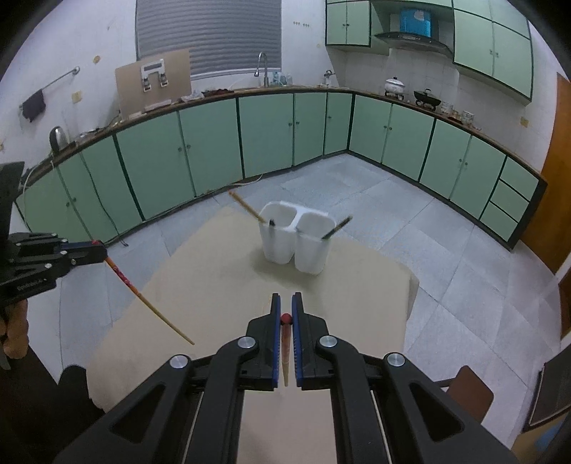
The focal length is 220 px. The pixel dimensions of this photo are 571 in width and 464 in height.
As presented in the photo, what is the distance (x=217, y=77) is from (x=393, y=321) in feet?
7.128

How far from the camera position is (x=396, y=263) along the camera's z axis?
51.2cm

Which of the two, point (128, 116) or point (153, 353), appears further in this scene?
point (128, 116)

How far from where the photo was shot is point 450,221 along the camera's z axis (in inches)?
58.98

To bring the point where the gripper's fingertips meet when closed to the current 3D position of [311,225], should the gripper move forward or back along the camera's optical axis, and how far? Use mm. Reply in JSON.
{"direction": "forward", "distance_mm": 318}

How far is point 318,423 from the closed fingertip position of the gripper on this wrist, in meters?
0.293

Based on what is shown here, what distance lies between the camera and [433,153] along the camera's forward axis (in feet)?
5.135

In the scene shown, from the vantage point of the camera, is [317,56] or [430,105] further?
[317,56]

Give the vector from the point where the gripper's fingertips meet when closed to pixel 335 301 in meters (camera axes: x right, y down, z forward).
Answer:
(0.103, 0.085, 0.310)

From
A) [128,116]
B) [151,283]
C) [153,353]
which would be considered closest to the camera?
[153,353]

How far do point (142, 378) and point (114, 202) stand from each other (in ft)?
4.340

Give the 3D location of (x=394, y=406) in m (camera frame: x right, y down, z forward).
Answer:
(0.032, 0.048, 0.045)

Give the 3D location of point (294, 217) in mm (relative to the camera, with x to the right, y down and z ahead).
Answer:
(18, -54, 455)

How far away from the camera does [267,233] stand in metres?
0.441

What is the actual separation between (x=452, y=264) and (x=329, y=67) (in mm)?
2572

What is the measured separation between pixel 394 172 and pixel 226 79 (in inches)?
75.92

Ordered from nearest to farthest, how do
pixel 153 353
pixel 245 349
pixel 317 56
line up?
pixel 245 349 → pixel 153 353 → pixel 317 56

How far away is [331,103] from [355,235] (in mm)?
1388

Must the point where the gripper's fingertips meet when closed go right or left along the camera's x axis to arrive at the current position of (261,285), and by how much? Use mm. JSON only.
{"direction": "left", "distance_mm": 54}

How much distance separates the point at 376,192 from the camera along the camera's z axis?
1.751 m

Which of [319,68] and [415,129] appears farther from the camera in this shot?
[319,68]

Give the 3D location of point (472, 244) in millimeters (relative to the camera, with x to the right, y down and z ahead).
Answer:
(1510, 8, 1297)

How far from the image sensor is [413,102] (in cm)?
172.9

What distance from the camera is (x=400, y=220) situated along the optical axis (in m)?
1.475

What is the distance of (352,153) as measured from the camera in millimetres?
2368

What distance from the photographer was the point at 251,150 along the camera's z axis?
5.333ft

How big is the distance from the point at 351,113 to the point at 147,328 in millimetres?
2556
